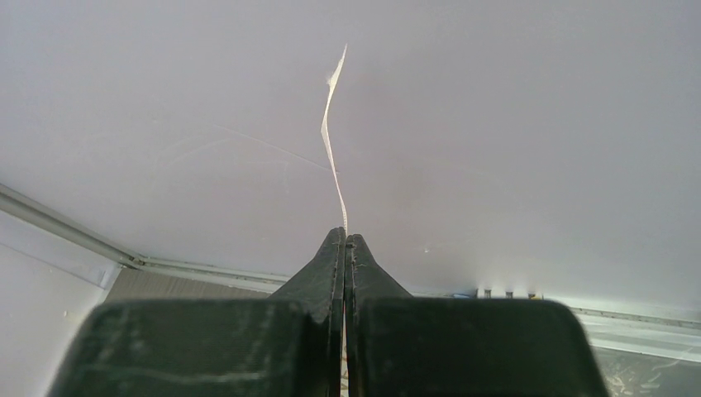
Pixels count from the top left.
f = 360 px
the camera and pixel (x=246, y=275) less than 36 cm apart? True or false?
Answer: False.
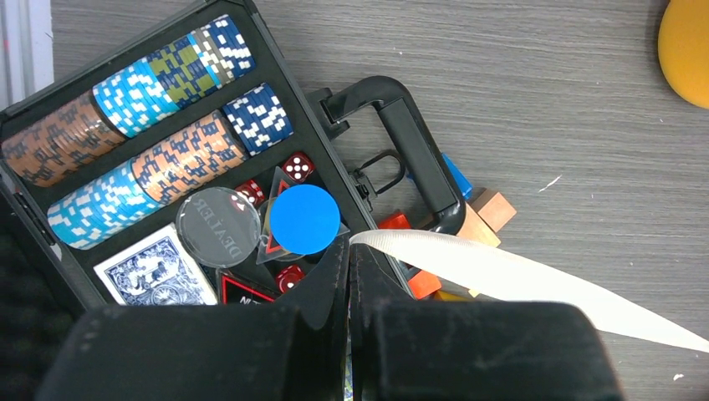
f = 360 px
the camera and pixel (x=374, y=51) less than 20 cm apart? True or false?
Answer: False.
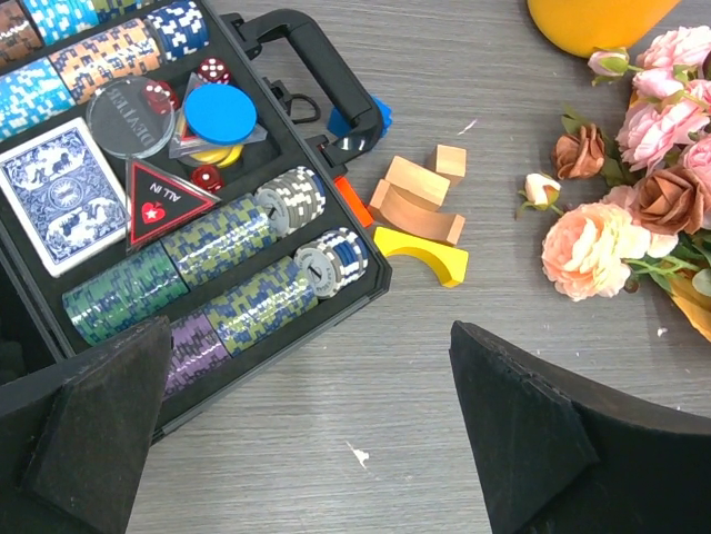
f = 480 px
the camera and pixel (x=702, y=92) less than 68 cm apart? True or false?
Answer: True.
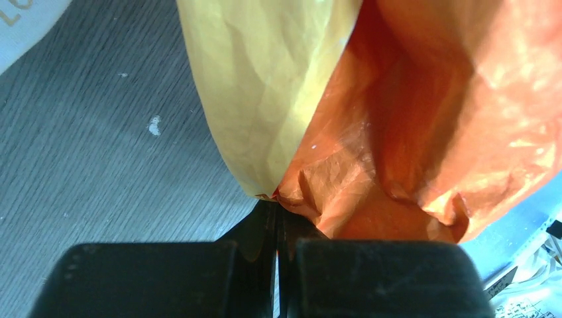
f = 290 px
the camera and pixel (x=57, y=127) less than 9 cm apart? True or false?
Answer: False.
